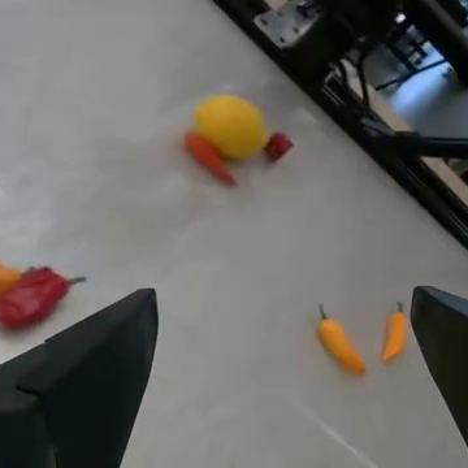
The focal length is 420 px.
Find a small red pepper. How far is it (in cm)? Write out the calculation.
Location: (29, 293)
Edges: (17, 283), (48, 315)
Apparent size = √((48 - 17)² + (315 - 283)²) = 45 px
Real size ≈ 2.2 cm
Depth = focal length × real size / apparent size = 420 × 2.2 / 45 = 20.5 cm
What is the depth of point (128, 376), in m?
0.088
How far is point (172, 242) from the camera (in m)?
0.305
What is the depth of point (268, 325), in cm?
31.6
